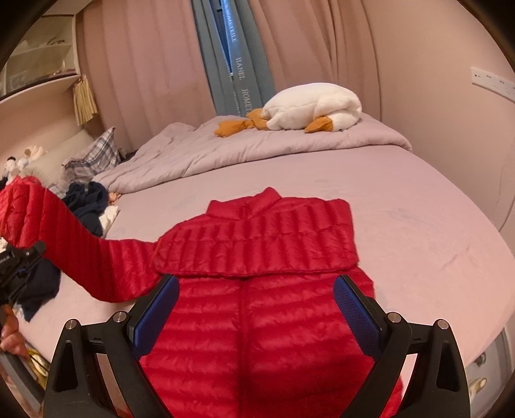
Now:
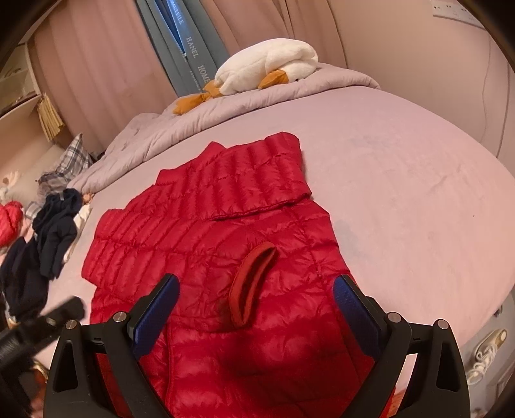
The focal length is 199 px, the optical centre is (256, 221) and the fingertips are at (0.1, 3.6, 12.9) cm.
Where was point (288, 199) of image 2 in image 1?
[344, 266]
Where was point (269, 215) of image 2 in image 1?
[328, 277]
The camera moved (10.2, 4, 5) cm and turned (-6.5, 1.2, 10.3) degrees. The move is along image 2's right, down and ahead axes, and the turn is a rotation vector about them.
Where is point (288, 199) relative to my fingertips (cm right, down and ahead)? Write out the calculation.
In image 1: (344, 266)
Lens distortion: too large to triangulate
Estimated depth ≈ 24.5 cm
Right of the camera = (x - centre x) · depth / focal length = (288 - 256) · 24.5 / 199 = 3.9 cm
Down from the camera = (y - centre y) · depth / focal length = (199 - 221) · 24.5 / 199 = -2.7 cm
From the fingertips = (right, down, depth) - fingertips = (3.9, -2.7, 24.5) - (0.1, 3.6, 12.9) = (3.8, -6.3, 11.6) cm
Is that point where the fingertips would close? no
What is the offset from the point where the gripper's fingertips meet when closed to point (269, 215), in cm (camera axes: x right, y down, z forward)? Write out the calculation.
In image 1: (328, 277)
Lens distortion: too large to triangulate
Estimated depth ≈ 24.3 cm
Right of the camera = (x - centre x) · depth / focal length = (269 - 256) · 24.3 / 199 = 1.6 cm
Down from the camera = (y - centre y) · depth / focal length = (215 - 221) · 24.3 / 199 = -0.7 cm
From the fingertips = (right, down, depth) - fingertips = (1.6, -0.7, 24.3) - (0.1, 3.6, 12.9) = (1.5, -4.3, 11.4) cm
Is that point where the fingertips would close? no
